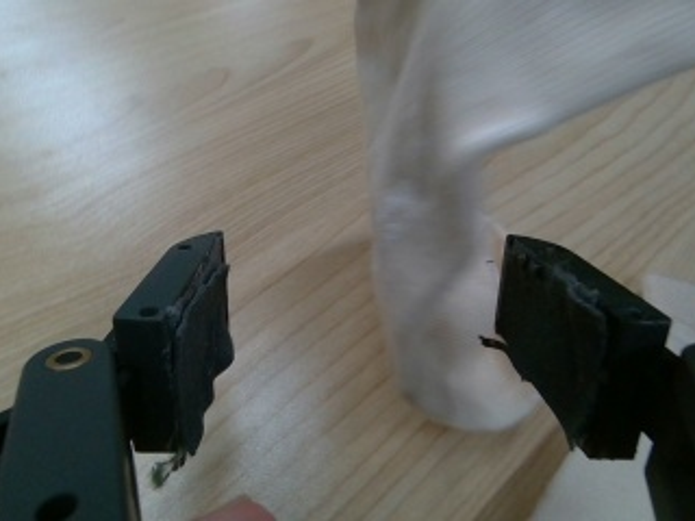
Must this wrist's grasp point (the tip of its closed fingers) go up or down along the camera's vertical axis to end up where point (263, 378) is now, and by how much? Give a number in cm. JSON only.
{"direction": "down", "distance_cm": 2.4}

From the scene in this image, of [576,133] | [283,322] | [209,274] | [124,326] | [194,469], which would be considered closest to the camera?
[124,326]

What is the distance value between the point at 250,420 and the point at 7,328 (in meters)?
0.071

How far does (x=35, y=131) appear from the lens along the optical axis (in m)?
0.167

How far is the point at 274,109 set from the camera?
19.7cm

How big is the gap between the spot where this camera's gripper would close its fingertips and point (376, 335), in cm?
3.0

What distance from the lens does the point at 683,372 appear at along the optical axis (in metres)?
0.065

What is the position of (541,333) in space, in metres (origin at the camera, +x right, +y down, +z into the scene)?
(0.035, 0.013, 0.086)

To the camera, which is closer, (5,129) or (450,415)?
(450,415)

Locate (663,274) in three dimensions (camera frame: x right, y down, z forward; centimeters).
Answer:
(11.2, 0.5, 17.5)

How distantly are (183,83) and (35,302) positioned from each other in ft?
0.375

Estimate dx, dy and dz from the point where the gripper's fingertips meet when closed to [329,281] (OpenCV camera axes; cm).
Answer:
(-0.8, -0.1, 3.4)

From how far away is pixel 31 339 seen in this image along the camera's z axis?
0.120 m

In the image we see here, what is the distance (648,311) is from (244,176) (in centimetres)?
13.3

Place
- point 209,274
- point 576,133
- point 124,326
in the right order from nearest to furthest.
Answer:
point 124,326 → point 209,274 → point 576,133

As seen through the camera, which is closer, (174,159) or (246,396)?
(246,396)

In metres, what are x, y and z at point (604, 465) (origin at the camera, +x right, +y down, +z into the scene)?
(0.064, 0.052, 0.122)

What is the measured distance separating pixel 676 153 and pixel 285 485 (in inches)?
8.82

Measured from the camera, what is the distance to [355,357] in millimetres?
134

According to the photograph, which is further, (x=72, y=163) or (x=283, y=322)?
(x=72, y=163)

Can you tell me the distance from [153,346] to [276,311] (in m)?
0.072

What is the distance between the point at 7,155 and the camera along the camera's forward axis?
0.517 feet

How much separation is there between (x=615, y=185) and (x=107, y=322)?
7.81 inches

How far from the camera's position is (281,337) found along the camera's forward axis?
134mm

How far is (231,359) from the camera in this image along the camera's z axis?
123 millimetres

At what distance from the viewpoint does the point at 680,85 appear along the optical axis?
0.265m

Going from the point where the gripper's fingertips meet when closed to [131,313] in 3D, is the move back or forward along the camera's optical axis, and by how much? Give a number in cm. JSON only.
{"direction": "back", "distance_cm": 4.7}
